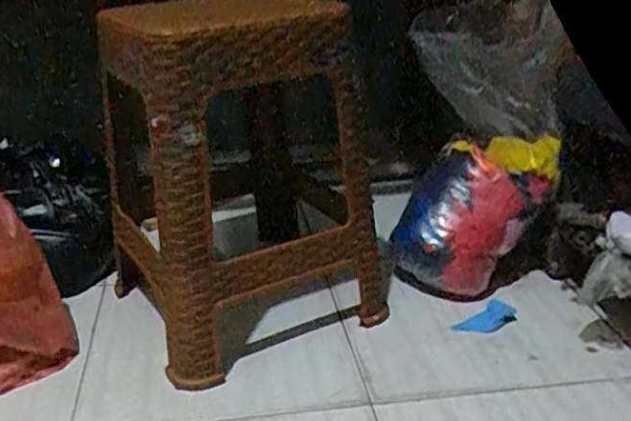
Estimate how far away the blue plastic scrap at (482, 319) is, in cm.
102.9
